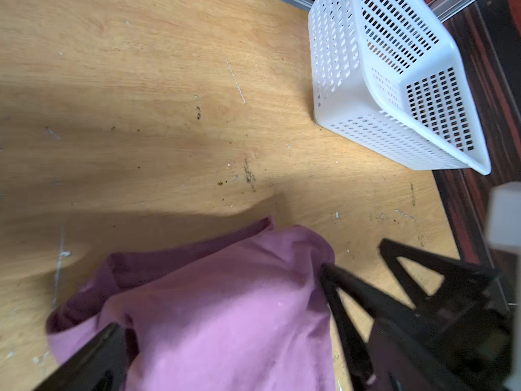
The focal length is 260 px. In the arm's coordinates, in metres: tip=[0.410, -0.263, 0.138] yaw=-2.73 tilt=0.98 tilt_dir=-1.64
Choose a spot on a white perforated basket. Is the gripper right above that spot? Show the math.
White perforated basket: at (336, 60)
Where the gripper would land: (186, 318)
Offset right in the picture ≈ 0.166 m
Offset up in the picture ≈ 0.250 m
Picture right, in the arm's axes = (cos(yaw), sin(yaw)) = (cos(-2.73), sin(-2.73)) = (-0.916, -0.400)
Picture up, in the arm's axes = (-sin(yaw), cos(yaw)) = (0.400, -0.916)
Move = offset right × picture right + offset up × picture up = 0.166 × (-0.916, -0.400) + 0.250 × (0.400, -0.916) = (-0.052, -0.295) m
Goal = tip + move = (0.410, -0.263) + (-0.052, -0.295) = (0.358, -0.558) m
Distance to move = √((-0.052)² + (-0.295)²) = 0.300 m
Lined up (within 0.02 m)? 0.300 ≥ 0.02, so no
